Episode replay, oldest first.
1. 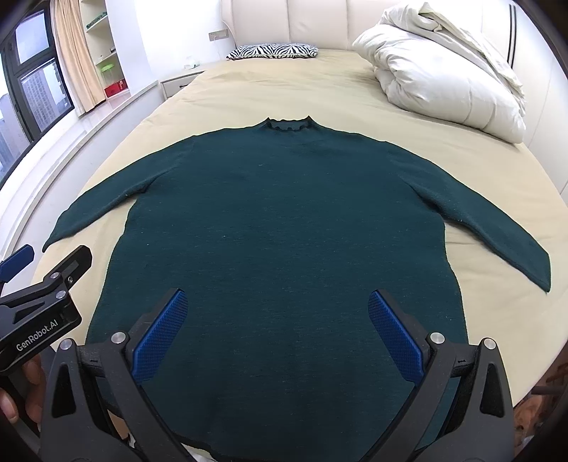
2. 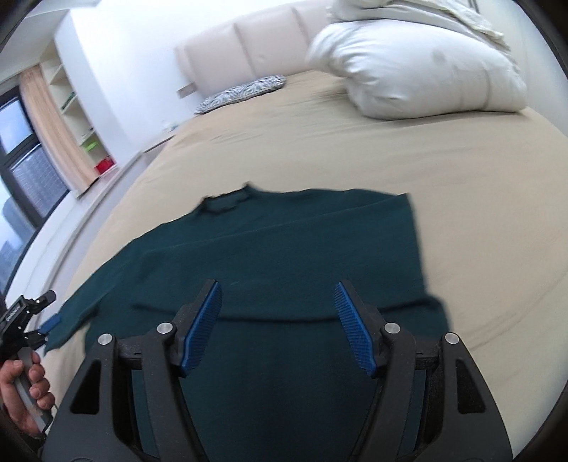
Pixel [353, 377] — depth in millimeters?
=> 165
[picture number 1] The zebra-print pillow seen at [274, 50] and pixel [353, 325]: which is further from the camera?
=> zebra-print pillow seen at [274, 50]
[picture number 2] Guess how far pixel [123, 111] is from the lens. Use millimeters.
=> 1465
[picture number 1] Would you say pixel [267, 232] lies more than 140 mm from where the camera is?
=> Yes
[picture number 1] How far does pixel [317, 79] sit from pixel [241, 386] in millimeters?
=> 1059
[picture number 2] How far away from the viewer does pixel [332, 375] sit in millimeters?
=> 172
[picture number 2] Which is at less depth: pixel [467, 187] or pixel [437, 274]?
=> pixel [437, 274]
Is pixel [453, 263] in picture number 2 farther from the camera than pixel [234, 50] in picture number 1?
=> No
